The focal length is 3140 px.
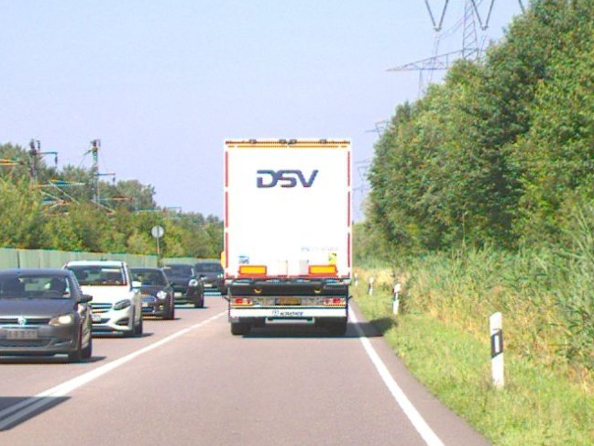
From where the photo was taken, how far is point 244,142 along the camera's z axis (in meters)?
62.0

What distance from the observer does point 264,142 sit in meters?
62.3

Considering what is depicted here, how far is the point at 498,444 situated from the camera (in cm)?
2632

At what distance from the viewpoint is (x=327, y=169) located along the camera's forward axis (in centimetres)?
6220
